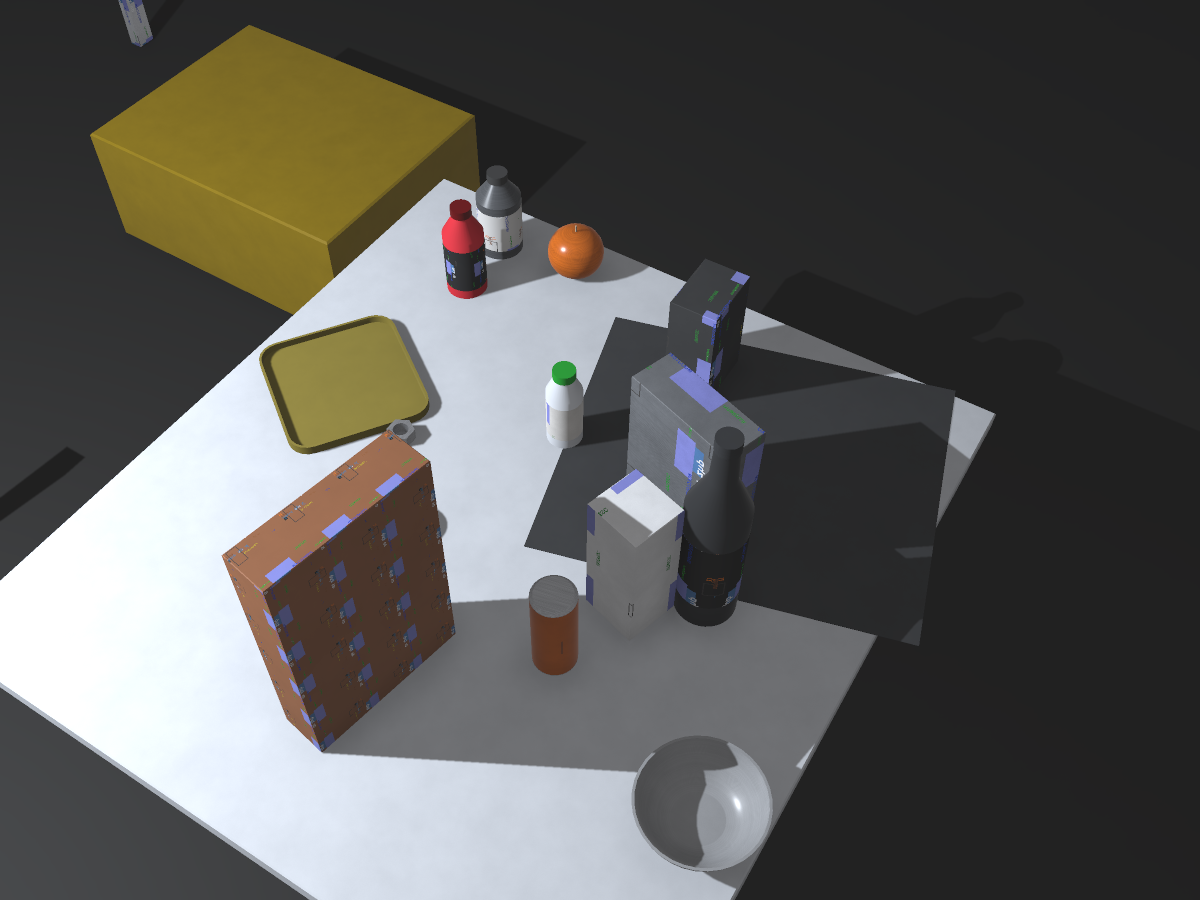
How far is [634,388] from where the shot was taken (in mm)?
1413

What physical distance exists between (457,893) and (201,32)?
8.915ft

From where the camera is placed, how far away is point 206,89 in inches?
104.08

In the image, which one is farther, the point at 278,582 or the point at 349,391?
the point at 349,391

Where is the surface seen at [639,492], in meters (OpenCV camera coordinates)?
(0.042, 0.046, 1.310)

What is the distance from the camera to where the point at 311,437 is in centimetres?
159.5

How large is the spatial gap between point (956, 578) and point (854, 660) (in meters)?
0.876

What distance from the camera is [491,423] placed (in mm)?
1619

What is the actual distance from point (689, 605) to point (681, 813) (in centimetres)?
23.8

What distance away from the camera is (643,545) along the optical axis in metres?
1.276

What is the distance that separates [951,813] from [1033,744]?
0.644 ft

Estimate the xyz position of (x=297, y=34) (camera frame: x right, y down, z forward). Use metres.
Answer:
(-0.807, -1.108, 3.259)

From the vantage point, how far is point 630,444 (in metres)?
1.495

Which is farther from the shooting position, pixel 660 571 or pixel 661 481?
pixel 661 481

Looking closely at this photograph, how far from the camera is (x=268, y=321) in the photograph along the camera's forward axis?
2.586 metres

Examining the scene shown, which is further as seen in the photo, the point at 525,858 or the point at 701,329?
the point at 701,329

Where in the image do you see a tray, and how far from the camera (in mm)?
(342,383), 1656 mm

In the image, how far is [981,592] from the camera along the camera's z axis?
7.184 feet
